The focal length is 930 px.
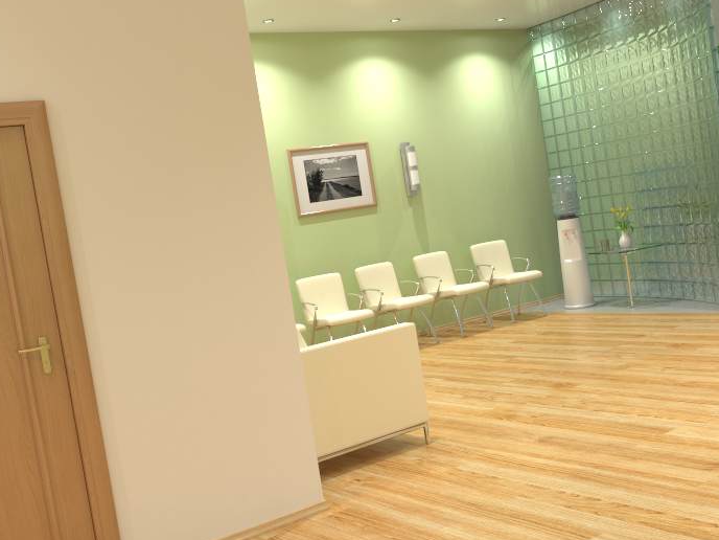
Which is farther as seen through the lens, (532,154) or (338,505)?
(532,154)

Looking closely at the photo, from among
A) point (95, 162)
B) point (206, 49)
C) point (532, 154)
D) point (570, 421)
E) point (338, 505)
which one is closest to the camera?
point (95, 162)

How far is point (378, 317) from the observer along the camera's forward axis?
9.91 metres

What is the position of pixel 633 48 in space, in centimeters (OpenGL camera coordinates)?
(295, 237, -983)

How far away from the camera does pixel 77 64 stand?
160 inches

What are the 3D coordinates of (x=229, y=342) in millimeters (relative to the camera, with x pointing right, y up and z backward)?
(-615, -344, -4424)

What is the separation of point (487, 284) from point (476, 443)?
4.51 m

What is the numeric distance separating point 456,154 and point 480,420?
5.15 meters

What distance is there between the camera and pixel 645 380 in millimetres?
6351

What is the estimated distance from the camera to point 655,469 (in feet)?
14.6

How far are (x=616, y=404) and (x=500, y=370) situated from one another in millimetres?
1748

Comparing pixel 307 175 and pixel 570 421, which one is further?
pixel 307 175

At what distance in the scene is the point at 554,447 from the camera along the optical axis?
5.11 meters

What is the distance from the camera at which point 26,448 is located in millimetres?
3905

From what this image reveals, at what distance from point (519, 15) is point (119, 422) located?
768 centimetres

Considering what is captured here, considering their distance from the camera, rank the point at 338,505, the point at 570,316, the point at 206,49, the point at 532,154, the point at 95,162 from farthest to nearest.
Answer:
the point at 532,154, the point at 570,316, the point at 338,505, the point at 206,49, the point at 95,162

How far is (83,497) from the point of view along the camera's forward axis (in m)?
4.03

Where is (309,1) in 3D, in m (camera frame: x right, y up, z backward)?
(-0.44, 2.38, -8.21)

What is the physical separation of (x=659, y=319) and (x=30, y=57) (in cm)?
654

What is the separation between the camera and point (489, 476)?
478 cm

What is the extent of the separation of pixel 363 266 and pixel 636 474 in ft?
18.5

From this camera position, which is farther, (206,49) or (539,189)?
(539,189)

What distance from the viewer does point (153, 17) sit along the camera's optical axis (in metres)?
4.27
